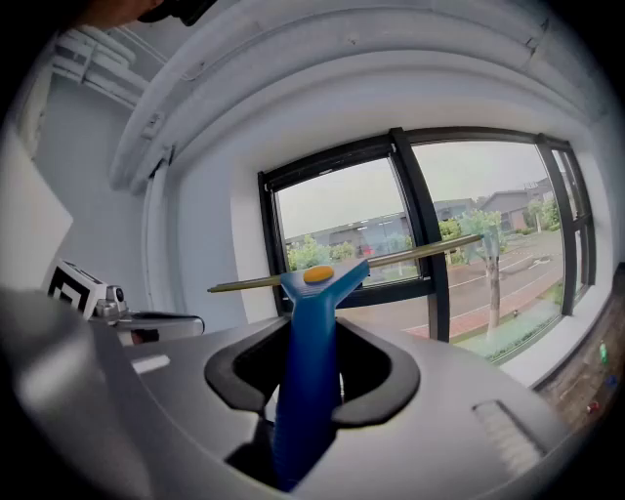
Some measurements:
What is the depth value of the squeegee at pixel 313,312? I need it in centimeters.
About 8.9 cm from the camera.

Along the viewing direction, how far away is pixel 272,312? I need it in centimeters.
About 80.8 cm.

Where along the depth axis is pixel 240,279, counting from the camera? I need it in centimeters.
It's 63.7 cm away.

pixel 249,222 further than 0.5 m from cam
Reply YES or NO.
YES.

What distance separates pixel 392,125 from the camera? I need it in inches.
Around 25.6 in.

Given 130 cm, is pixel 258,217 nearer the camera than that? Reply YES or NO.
YES.

